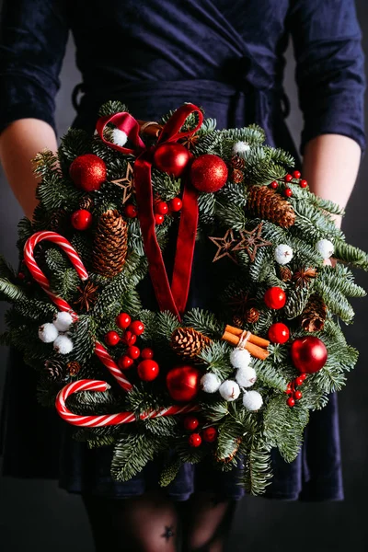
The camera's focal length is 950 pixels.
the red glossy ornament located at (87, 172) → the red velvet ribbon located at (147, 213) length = 7.7cm.
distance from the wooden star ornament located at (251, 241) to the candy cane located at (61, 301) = 21.2cm.
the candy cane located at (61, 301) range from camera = 100.1cm.
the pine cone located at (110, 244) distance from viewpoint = 98.5cm.
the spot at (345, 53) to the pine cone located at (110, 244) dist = 47.0cm.
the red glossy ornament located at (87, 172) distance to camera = 99.8cm.
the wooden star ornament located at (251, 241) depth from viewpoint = 100.5cm.
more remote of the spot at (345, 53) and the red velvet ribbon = The spot at (345, 53).
